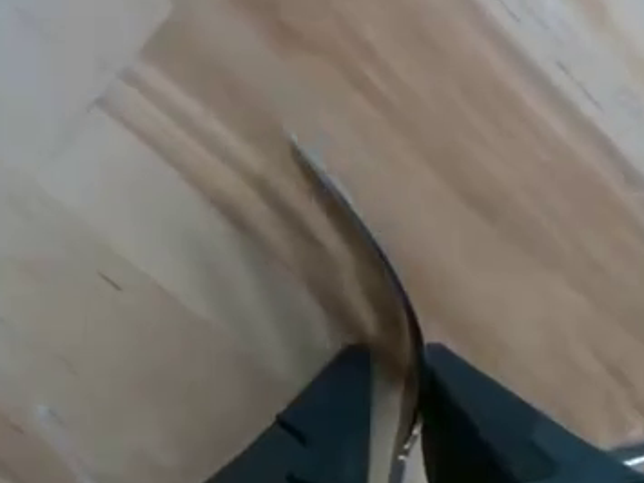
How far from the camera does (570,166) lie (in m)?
0.11

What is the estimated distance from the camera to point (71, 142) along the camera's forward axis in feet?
0.33

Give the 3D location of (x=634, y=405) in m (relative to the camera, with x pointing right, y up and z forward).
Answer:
(0.064, -0.034, 0.117)

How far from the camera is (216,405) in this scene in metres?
0.11

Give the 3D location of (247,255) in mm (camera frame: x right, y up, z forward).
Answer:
(-13, -3, 106)

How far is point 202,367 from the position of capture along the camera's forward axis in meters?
0.11

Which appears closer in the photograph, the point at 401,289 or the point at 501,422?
the point at 501,422

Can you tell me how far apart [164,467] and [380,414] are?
0.04 m

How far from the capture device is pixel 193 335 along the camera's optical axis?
106 millimetres

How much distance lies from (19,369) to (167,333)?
0.086 ft

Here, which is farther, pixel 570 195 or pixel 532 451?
pixel 570 195

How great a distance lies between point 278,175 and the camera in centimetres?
10.6

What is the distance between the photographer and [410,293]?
110 millimetres

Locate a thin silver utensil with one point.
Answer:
(410, 329)

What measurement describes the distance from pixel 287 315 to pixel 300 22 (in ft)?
0.17

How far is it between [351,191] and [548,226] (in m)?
0.04

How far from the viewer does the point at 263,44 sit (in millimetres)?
105
